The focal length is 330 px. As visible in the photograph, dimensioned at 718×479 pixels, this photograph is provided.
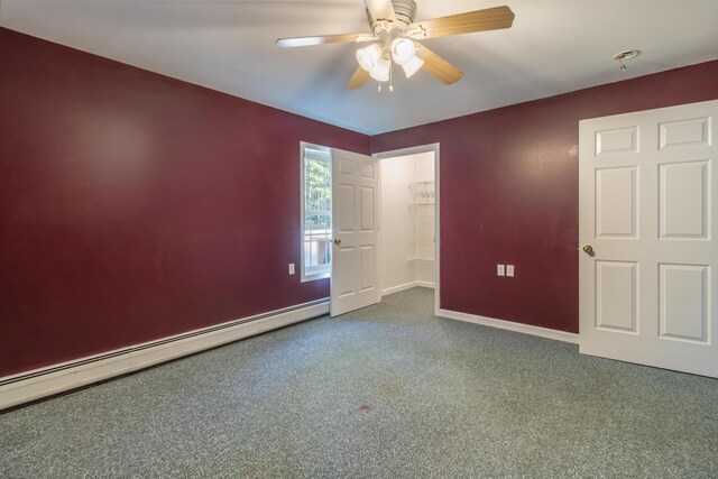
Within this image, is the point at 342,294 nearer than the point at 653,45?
No

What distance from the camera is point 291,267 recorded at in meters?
3.66

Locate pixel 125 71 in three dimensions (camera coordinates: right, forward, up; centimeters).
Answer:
(-178, 251, 128)

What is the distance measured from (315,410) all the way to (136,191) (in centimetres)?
213

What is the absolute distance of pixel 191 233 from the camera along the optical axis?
9.50 feet

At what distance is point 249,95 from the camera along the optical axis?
10.4ft

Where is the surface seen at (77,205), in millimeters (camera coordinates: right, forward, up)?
(-1987, 2322, 238)

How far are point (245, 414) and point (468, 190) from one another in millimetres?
3096

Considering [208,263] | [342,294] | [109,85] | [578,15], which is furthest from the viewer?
[342,294]

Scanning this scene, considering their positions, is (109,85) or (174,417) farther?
(109,85)

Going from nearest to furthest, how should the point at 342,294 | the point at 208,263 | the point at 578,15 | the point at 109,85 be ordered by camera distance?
the point at 578,15
the point at 109,85
the point at 208,263
the point at 342,294

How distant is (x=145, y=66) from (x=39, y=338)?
2.09 m

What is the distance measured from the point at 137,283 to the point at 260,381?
1.27m

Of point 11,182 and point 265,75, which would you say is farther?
point 265,75

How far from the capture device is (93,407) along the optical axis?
206 centimetres

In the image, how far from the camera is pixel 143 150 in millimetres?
2605

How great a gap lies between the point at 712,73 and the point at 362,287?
12.1ft

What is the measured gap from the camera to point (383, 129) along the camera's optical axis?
4.33m

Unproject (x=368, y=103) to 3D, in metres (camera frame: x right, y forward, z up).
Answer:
(0.10, 3.35, 1.38)

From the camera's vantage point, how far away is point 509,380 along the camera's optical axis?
2.35 meters

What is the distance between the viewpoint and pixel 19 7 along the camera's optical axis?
1.86m

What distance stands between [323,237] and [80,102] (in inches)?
102

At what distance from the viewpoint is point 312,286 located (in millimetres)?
3900
